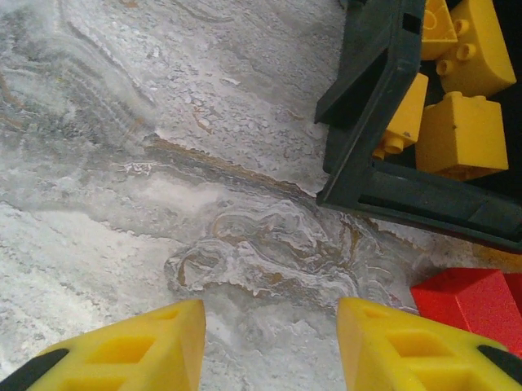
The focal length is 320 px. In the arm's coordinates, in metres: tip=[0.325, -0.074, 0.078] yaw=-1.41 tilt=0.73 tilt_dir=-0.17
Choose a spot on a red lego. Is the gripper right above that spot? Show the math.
Red lego: at (471, 300)
Spot straight below the gripper: (233, 299)
Gap right in the picture ≈ 0.108 m
Gap up in the picture ≈ -0.001 m
Picture right, in the arm's axes = (cos(yaw), sin(yaw)) = (cos(-1.41), sin(-1.41)) = (0.160, -0.987)
Picture up, in the arm's axes = (-sin(yaw), cos(yaw)) = (0.987, 0.160)
Move = gap right × picture right + gap up × picture up = 0.108 × (0.160, -0.987) + (-0.001) × (0.987, 0.160) = (0.016, -0.107) m
Goal = tip + move = (0.325, -0.074) + (0.016, -0.107) = (0.341, -0.181) m
Distance to move = √(0.016² + (-0.107)²) = 0.108 m
Lined up (within 0.02 m)? 0.108 ≥ 0.02, so no
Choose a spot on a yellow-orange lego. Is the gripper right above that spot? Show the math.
Yellow-orange lego: at (475, 68)
Spot straight below the gripper: (233, 299)
Gap right in the picture ≈ 0.134 m
Gap up in the picture ≈ 0.127 m
Picture right, in the arm's axes = (cos(yaw), sin(yaw)) = (cos(-1.41), sin(-1.41)) = (0.160, -0.987)
Picture up, in the arm's axes = (-sin(yaw), cos(yaw)) = (0.987, 0.160)
Move = gap right × picture right + gap up × picture up = 0.134 × (0.160, -0.987) + 0.127 × (0.987, 0.160) = (0.147, -0.112) m
Goal = tip + move = (0.325, -0.074) + (0.147, -0.112) = (0.472, -0.186) m
Distance to move = √(0.147² + (-0.112)²) = 0.185 m
Lined up (within 0.02 m)? 0.185 ≥ 0.02, so no
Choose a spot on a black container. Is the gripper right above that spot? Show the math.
Black container: at (479, 211)
Spot straight below the gripper: (233, 299)
Gap right in the picture ≈ 0.111 m
Gap up in the picture ≈ 0.040 m
Picture right, in the arm's axes = (cos(yaw), sin(yaw)) = (cos(-1.41), sin(-1.41)) = (0.160, -0.987)
Picture up, in the arm's axes = (-sin(yaw), cos(yaw)) = (0.987, 0.160)
Move = gap right × picture right + gap up × picture up = 0.111 × (0.160, -0.987) + 0.040 × (0.987, 0.160) = (0.057, -0.103) m
Goal = tip + move = (0.325, -0.074) + (0.057, -0.103) = (0.382, -0.177) m
Distance to move = √(0.057² + (-0.103)²) = 0.118 m
Lined up (within 0.02 m)? 0.118 ≥ 0.02, so no
